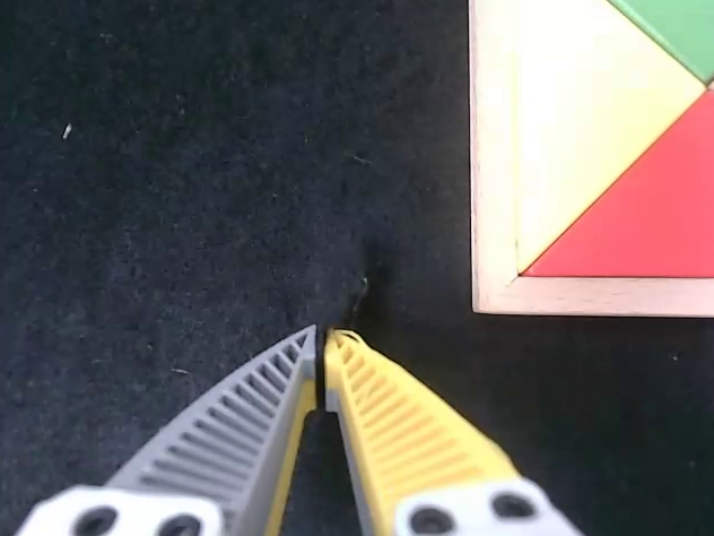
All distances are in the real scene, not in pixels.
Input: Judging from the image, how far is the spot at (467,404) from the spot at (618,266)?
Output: 5.3 centimeters
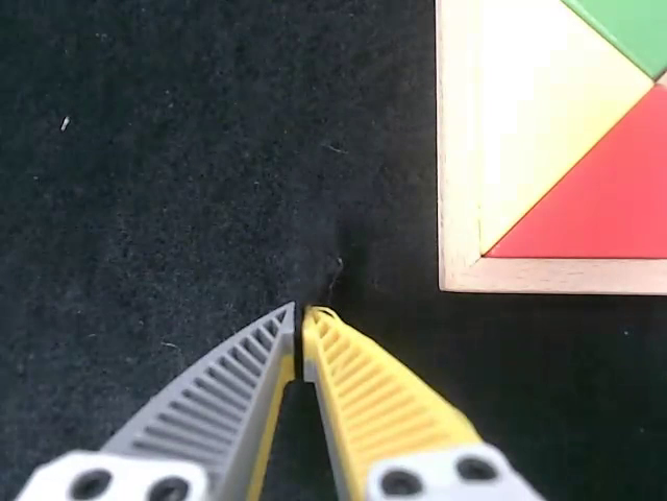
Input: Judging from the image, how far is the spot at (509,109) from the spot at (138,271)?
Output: 12.2 centimeters
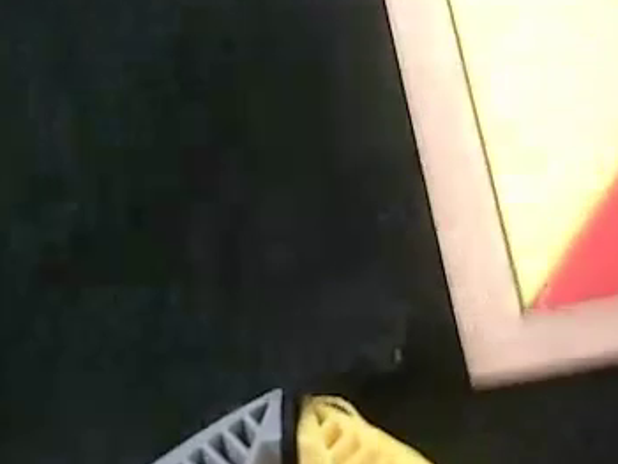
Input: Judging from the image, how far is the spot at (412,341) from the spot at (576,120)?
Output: 4.7 centimeters
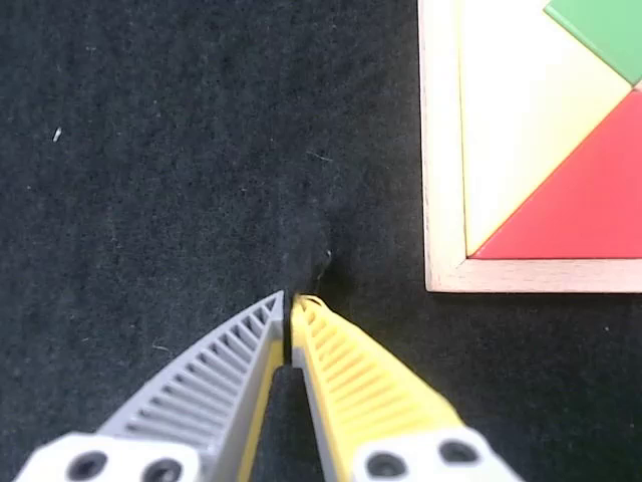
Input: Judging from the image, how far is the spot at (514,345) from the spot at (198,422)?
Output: 9.5 centimeters
